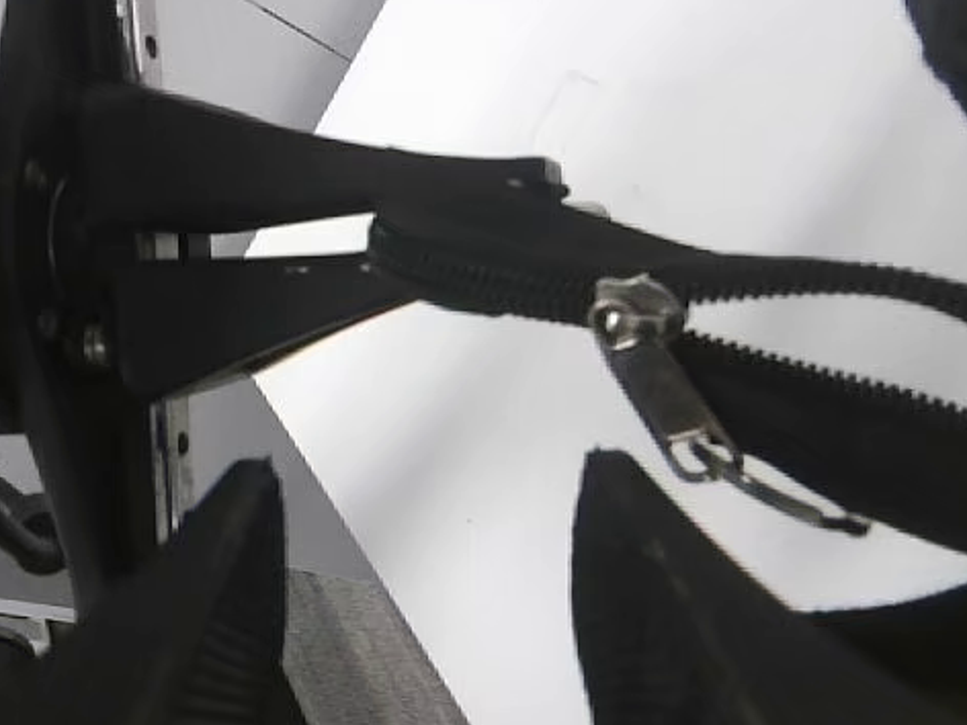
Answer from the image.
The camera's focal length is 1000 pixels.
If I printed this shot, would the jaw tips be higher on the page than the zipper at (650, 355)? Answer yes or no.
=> no
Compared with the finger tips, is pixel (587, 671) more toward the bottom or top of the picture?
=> bottom
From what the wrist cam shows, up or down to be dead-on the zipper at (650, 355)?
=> up
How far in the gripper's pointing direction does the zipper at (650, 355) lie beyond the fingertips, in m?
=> 0.013 m
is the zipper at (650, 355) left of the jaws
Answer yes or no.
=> no
